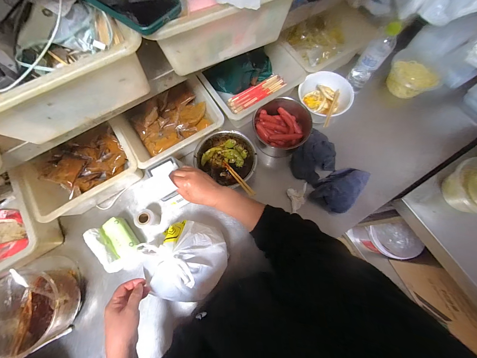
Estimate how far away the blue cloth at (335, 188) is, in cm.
59.5
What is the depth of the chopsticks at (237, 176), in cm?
59.1
